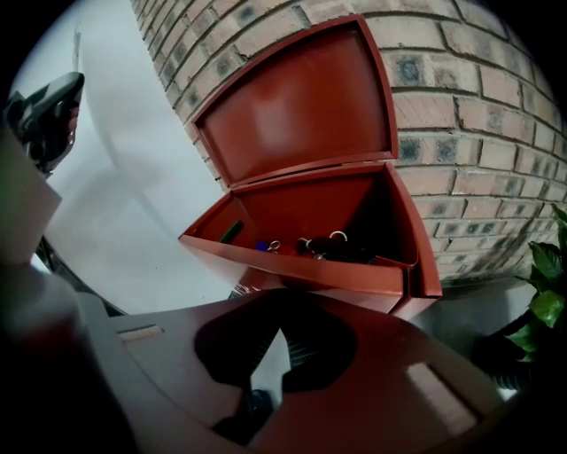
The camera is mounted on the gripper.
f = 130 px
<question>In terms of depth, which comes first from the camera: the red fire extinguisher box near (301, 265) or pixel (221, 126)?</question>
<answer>the red fire extinguisher box near (301, 265)</answer>
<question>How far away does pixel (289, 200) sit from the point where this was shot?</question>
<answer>around 29cm</answer>
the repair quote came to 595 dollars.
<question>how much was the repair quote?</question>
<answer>the repair quote was 595 dollars.</answer>
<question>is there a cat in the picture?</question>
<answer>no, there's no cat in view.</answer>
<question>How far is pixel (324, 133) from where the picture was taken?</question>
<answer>around 18cm</answer>
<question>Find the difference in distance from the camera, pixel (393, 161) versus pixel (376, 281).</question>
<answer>around 9cm</answer>
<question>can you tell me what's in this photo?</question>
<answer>a red box with its lid up and some small items inside sits against a brick wall, with a leafy green plant off to the right and part of a gripper in the foreground.</answer>
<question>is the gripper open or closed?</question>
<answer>it's hard to tell</answer>
